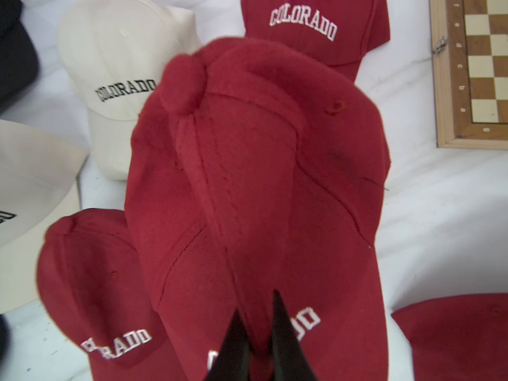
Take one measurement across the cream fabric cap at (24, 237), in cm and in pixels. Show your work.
Actual size ≈ 22.8 cm
Edges: (24, 125), (24, 304)
Apparent size = 304 − 125 = 179 px
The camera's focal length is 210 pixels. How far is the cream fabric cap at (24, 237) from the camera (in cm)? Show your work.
Depth = focal length × actual size ÷ apparent size = 210 × 22.8 ÷ 179 = 26.7 cm
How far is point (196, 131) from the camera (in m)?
0.092
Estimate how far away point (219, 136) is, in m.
0.091
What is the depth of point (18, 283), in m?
0.297
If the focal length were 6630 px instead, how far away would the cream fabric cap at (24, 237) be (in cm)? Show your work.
Depth = focal length × actual size ÷ apparent size = 6630 × 22.8 ÷ 179 = 844.5 cm
